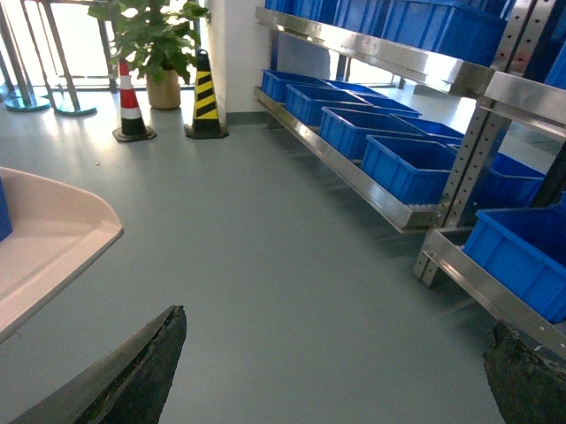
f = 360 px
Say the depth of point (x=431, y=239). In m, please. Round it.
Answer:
About 1.30 metres
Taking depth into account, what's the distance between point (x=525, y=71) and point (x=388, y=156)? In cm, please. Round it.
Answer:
About 57 centimetres
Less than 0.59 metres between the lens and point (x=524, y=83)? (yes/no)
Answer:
No
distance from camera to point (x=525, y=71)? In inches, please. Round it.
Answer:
About 41 inches
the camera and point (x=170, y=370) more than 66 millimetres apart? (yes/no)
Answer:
Yes
